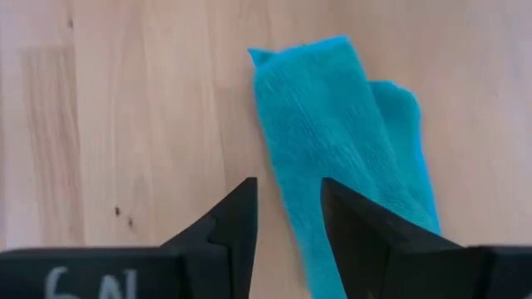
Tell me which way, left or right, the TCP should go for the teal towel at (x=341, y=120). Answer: right
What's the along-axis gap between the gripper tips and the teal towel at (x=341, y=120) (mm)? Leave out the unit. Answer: 78
